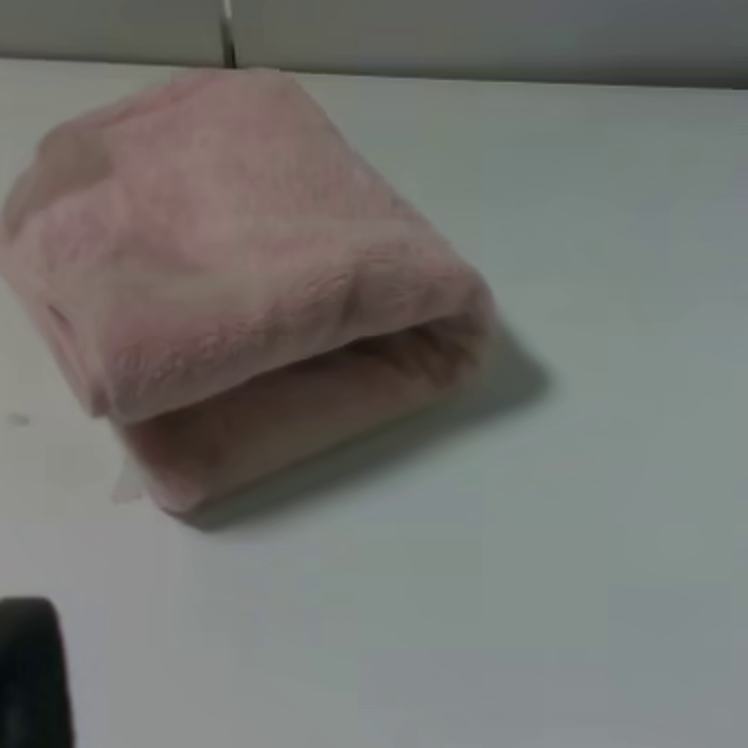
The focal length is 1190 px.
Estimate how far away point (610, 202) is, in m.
0.619
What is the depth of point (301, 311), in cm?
43.5
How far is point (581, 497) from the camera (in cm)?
47.8
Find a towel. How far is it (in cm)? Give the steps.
Pixel: (227, 268)
Edges: (62, 376), (383, 178)
Apparent span = sqrt((383 - 62)^2 + (376 - 178)^2) = 377 px
Actual span: about 15.2 cm
Depth = focal length * actual span / apparent span = 1190 * 15.2 / 377 = 48.0 cm
